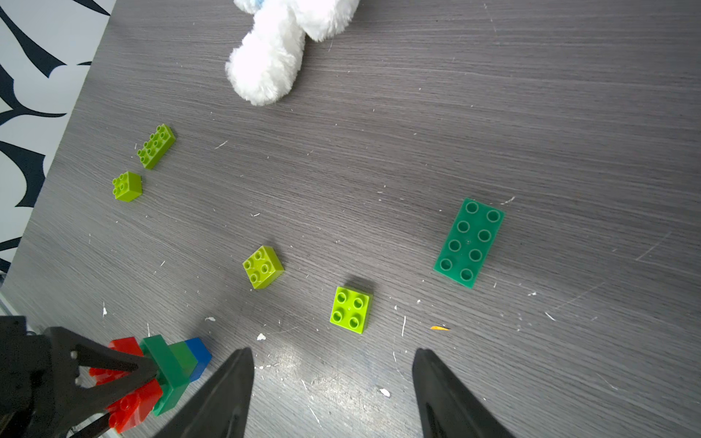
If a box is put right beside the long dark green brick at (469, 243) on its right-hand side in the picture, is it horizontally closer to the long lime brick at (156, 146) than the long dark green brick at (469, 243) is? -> No
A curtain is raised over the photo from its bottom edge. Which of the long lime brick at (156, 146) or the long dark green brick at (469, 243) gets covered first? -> The long dark green brick
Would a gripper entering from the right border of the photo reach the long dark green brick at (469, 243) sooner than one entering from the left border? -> Yes
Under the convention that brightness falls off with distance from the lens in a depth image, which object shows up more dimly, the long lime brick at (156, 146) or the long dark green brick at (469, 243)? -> The long lime brick
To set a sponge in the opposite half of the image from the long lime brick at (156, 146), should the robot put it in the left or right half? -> Right
